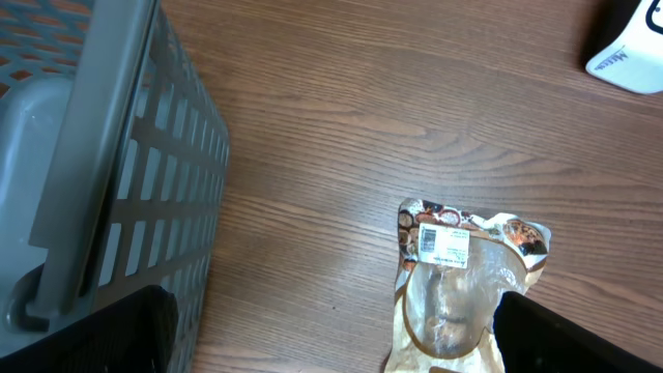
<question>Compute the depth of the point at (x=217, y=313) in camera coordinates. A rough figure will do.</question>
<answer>approx. 364 millimetres</answer>
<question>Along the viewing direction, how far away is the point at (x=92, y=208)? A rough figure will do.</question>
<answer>approx. 99 millimetres</answer>
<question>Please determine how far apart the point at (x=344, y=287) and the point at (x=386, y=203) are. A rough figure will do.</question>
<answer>approx. 103 millimetres</answer>
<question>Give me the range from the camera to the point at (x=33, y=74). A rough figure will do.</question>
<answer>approx. 343 millimetres</answer>
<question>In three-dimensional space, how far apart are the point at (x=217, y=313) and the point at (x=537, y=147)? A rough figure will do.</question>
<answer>approx. 405 millimetres</answer>
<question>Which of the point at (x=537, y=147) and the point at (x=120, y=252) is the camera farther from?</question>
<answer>the point at (x=537, y=147)</answer>
